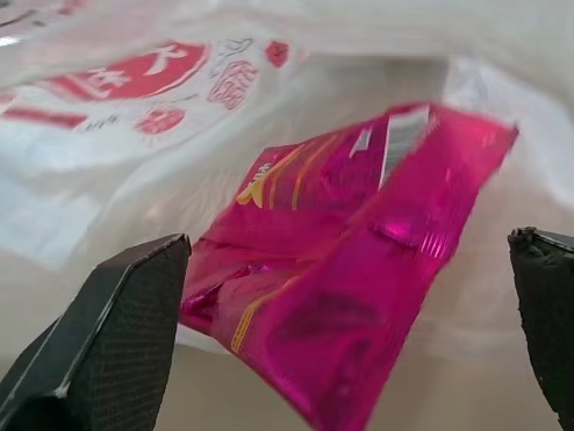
From this vantage point, how far off is point (x=393, y=254)? Use a full sentence.
The camera is separated from point (x=393, y=254) by 0.103 meters.
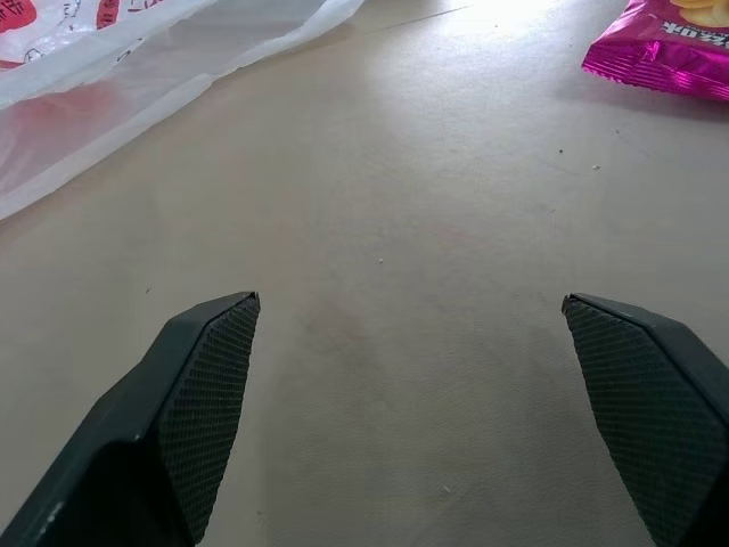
From this vantage point, how far off is point (x=229, y=391)? Use a full sentence.
The camera is separated from point (x=229, y=391) by 0.082 meters.
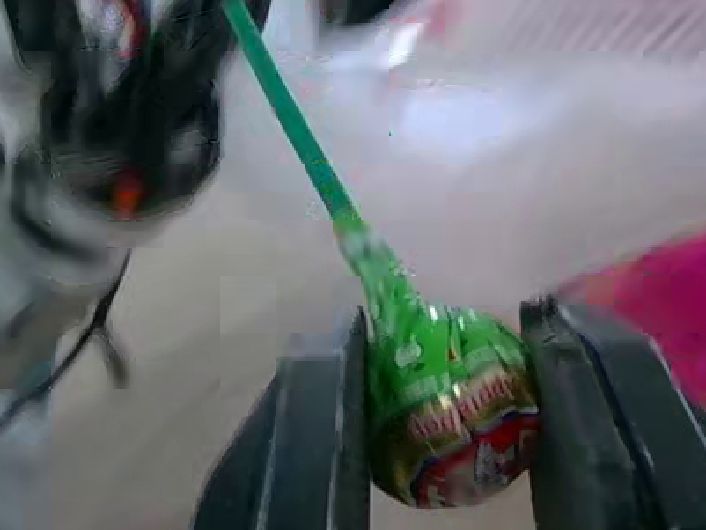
From this vantage point, how far off is point (x=71, y=280)? Use a full sentence.
The camera is separated from point (x=71, y=280) by 0.284 meters.
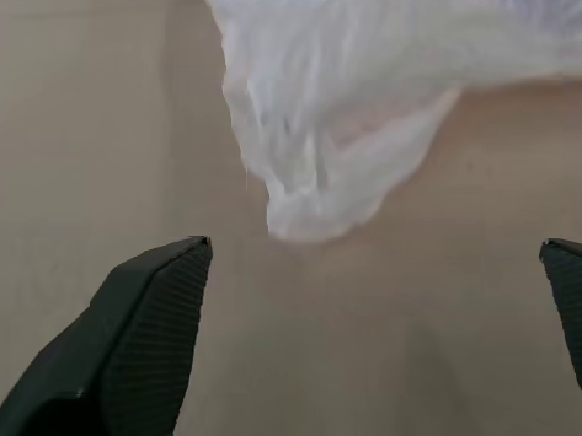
From this vantage point, how far off is point (x=115, y=378)? Use a full sentence.
The camera is separated from point (x=115, y=378) by 0.061 meters.
